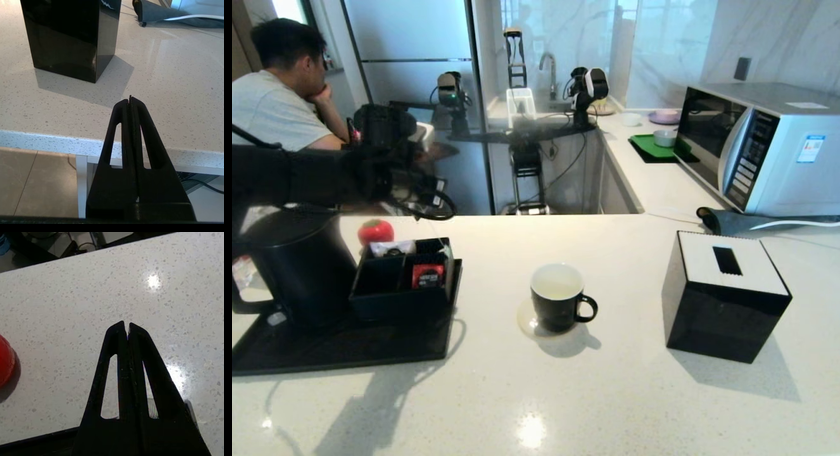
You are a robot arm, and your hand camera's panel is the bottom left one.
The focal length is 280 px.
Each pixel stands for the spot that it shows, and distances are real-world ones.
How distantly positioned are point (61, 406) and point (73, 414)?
0.017m

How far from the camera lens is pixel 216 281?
1.042 feet

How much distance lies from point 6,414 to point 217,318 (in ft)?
0.862

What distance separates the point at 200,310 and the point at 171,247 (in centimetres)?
8.6

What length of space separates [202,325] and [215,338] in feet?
0.065

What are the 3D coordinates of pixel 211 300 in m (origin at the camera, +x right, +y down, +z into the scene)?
(0.110, -0.048, 0.314)

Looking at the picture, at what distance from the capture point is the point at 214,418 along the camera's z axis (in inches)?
10.94

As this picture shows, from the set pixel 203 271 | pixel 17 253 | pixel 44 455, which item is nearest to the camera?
pixel 44 455

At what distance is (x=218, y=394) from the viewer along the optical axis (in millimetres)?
284

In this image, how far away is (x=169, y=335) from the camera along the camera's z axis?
0.314 metres

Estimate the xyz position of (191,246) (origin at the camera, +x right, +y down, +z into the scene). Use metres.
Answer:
(0.094, -0.115, 0.333)

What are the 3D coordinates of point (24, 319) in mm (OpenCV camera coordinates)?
(-114, -32, 357)

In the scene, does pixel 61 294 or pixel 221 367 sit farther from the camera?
pixel 61 294

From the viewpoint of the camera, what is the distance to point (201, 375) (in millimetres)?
294

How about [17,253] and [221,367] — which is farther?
[17,253]

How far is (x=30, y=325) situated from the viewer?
353mm

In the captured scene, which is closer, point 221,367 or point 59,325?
point 221,367

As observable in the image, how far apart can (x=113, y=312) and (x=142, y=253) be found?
3.33 inches

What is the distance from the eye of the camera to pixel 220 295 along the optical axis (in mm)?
313

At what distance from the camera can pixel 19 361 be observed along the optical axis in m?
0.339

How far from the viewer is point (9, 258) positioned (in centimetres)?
152.0

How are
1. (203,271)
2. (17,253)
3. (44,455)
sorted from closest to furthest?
(44,455) < (203,271) < (17,253)

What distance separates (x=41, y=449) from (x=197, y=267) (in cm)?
26.8
